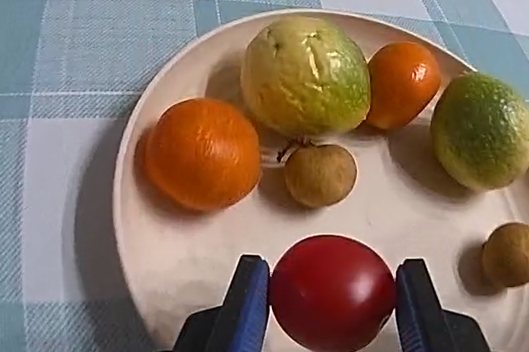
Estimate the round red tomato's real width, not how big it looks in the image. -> From the image, the width of the round red tomato is estimated at 0.033 m.
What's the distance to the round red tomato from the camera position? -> The round red tomato appears at a camera distance of 0.121 m.
